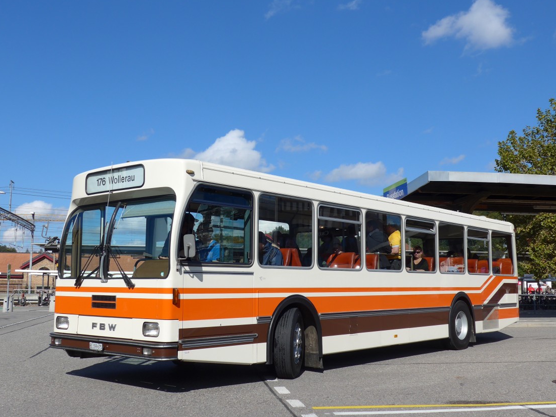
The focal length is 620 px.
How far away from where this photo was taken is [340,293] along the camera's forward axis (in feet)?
31.5

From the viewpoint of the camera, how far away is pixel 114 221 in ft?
26.4

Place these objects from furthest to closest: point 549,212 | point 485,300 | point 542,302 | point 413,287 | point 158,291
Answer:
point 542,302 > point 549,212 > point 485,300 > point 413,287 > point 158,291

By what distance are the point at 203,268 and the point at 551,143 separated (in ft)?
120

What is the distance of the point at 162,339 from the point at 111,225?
1.84m

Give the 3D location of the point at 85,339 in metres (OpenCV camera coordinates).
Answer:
(-2.42, 1.65, 7.76)

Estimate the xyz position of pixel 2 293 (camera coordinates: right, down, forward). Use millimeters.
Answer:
(-30593, 9440, 68318)

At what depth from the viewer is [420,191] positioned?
1911 cm

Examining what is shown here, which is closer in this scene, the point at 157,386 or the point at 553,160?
the point at 157,386

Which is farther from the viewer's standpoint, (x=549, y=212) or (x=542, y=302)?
(x=542, y=302)

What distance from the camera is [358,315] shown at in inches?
393

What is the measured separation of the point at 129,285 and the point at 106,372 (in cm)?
230

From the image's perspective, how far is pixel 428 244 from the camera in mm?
12054

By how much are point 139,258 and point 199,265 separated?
0.80 metres

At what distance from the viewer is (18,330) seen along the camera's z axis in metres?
17.8

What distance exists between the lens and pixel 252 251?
8179 mm

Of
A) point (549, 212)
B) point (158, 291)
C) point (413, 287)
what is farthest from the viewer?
point (549, 212)

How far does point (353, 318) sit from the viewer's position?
9.87 metres

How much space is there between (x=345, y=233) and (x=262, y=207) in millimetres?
2023

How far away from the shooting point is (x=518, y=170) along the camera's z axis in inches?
1436

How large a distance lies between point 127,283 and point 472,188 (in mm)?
14278

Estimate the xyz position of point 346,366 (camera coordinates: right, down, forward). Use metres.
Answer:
(1.13, 2.59, 10.14)

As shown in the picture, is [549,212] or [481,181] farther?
[549,212]
